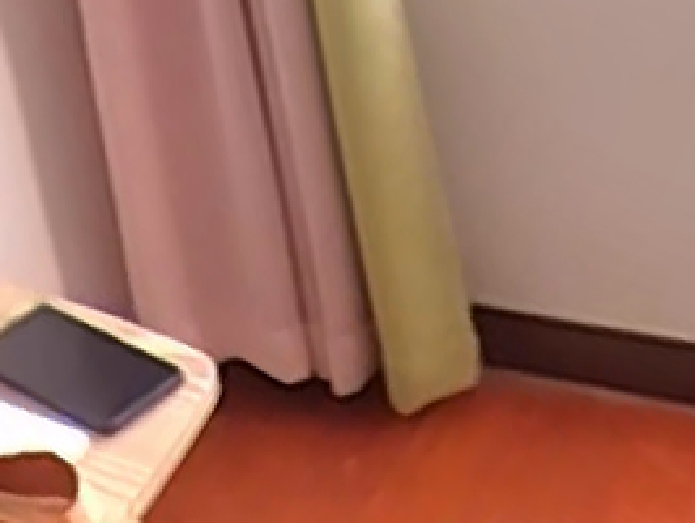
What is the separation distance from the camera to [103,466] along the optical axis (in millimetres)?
1035

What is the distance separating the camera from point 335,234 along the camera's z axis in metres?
1.942

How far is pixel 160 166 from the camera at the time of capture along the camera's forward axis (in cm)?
190.5

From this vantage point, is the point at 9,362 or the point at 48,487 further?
the point at 9,362

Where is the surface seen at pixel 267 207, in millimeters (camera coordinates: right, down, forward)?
(-104, -70, 1940)

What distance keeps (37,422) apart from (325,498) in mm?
1017

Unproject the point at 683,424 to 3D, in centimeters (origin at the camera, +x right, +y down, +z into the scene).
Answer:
(47.8, 23.2, 210.9)

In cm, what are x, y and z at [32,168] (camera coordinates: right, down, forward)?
(-40.0, -11.8, 190.5)

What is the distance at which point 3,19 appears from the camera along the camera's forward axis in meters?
1.798

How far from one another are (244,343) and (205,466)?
0.178 meters

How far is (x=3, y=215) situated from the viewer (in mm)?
1908

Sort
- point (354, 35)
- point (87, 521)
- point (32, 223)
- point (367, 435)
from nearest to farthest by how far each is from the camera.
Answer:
point (87, 521) → point (354, 35) → point (32, 223) → point (367, 435)

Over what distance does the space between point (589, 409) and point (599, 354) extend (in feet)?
0.265

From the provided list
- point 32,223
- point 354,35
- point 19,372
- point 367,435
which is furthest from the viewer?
point 367,435

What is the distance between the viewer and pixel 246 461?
6.980 feet

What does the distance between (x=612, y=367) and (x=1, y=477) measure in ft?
4.319

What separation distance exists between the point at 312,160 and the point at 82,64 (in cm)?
30.6

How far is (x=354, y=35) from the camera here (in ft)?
5.597

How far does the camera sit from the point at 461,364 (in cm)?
207.0

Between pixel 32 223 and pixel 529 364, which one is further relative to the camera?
pixel 529 364

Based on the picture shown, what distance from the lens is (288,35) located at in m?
1.740

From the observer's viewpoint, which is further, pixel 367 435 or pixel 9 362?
pixel 367 435

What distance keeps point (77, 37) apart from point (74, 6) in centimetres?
4.1
